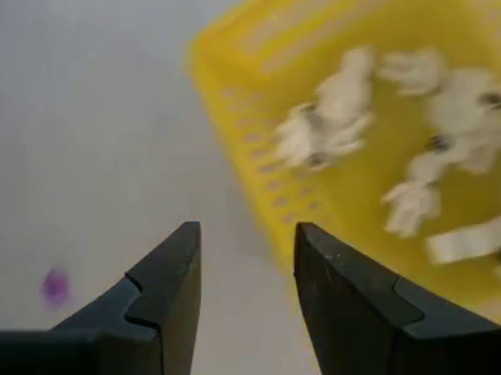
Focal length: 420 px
Find the left/right offset of the tiny purple trinket at (57,282) relative to the tips of the gripper.
11.0 cm left
What is the remaining forward travel for the fingers to reach the tiny purple trinket at (57,282)?
roughly 12.3 cm
wrist view, how much up or down to line the jaws with the tiny purple trinket at (57,282)?
9.6 cm down
